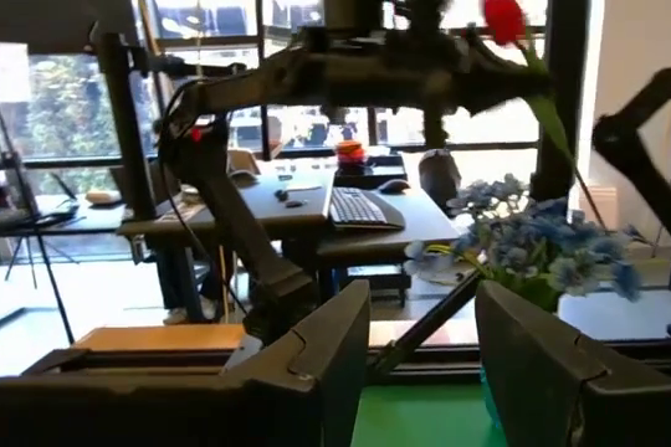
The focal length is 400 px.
1. With pixel rows counted downward from the top edge, which has the larger row number, the blue blossoms near x=537, y=248 or the held tulip near x=502, y=19?
the blue blossoms
2. The blue blossoms near x=537, y=248 should sit in the middle of the final image. Trimming is not allowed, only adding canvas: which side, left or right?
right
